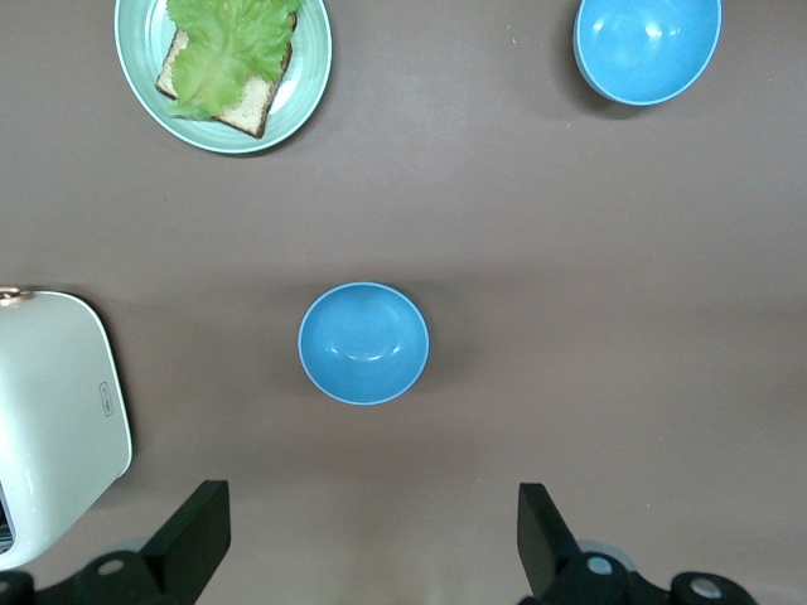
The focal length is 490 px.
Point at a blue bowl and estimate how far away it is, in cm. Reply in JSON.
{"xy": [362, 343], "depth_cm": 54.9}
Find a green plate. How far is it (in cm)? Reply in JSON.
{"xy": [144, 25], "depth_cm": 45.6}
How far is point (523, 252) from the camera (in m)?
0.538
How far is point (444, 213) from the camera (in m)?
0.524
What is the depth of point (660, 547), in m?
0.648
